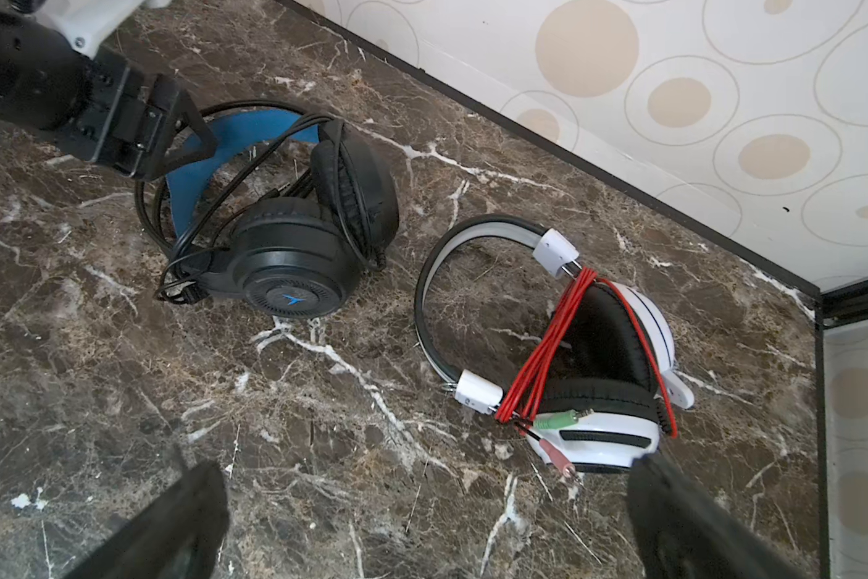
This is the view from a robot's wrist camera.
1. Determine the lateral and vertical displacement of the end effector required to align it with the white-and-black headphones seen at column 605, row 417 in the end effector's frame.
5 in to the right and 6 in down
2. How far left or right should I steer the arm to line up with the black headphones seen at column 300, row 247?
3 in to the left
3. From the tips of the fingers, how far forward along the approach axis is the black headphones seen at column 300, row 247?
approx. 7 in
